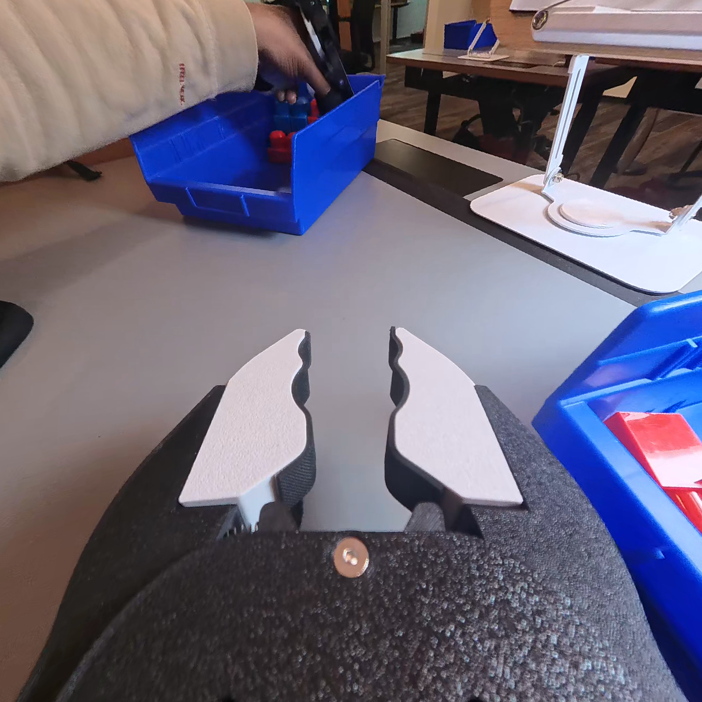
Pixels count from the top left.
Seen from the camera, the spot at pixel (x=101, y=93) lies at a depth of 0.25 m.
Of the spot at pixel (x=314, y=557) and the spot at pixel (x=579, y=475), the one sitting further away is the spot at pixel (x=579, y=475).
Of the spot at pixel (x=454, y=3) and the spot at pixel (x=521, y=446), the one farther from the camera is the spot at pixel (x=454, y=3).
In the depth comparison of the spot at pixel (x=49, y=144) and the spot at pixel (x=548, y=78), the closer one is the spot at pixel (x=49, y=144).
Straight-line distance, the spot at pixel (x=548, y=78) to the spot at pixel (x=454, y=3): 4.15 m.
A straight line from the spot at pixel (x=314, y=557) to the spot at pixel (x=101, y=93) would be 0.39 m long.
